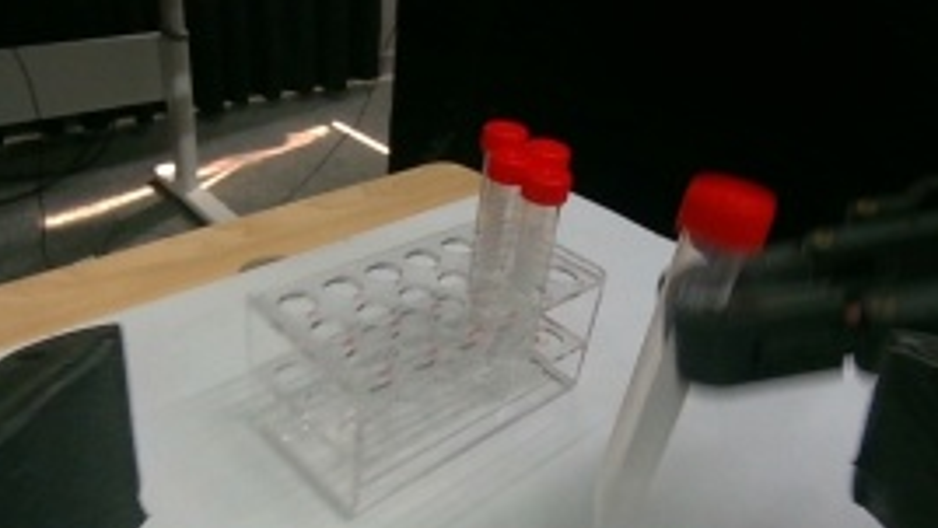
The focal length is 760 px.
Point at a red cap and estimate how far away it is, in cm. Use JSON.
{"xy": [726, 215], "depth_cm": 18.3}
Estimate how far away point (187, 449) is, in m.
0.349
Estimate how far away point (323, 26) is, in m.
2.460
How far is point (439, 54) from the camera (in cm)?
150.8
